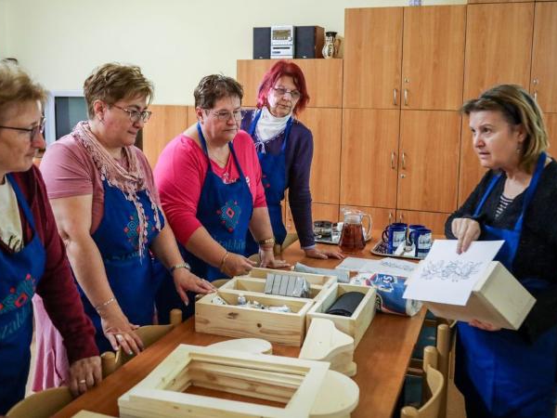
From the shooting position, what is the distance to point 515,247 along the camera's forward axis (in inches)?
70.5

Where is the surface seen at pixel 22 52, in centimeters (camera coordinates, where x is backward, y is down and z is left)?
(-633, -156, 256)

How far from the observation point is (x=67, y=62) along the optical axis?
6.21m

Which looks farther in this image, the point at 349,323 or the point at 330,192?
the point at 330,192

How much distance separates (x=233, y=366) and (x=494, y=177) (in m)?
1.04

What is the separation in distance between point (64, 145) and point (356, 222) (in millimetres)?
1462

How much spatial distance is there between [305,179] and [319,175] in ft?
6.75

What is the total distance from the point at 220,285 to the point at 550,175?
3.56 feet

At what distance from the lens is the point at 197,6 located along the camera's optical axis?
225 inches

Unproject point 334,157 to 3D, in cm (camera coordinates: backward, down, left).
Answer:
(-499, -40, -43)

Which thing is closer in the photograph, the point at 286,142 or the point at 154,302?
the point at 154,302

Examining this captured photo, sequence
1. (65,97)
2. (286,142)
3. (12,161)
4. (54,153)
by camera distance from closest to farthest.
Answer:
(12,161), (54,153), (286,142), (65,97)

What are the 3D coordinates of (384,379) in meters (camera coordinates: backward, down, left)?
(-1.60, 0.42, -0.26)

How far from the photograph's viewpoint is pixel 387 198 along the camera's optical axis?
493 cm

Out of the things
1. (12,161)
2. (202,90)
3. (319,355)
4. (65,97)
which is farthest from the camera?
(65,97)

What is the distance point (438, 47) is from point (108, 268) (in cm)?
337

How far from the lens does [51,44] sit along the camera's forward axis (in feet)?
20.4

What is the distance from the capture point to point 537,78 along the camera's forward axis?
4.44m

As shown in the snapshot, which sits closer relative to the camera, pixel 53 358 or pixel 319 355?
pixel 319 355

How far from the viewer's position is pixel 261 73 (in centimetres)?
501

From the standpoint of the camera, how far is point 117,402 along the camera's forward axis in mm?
1410

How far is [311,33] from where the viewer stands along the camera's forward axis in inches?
196

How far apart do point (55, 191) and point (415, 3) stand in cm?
367
